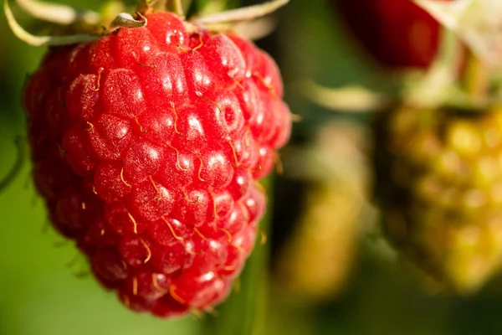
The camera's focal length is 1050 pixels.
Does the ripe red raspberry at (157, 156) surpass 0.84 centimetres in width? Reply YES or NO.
YES
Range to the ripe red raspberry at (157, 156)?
~7.5 centimetres
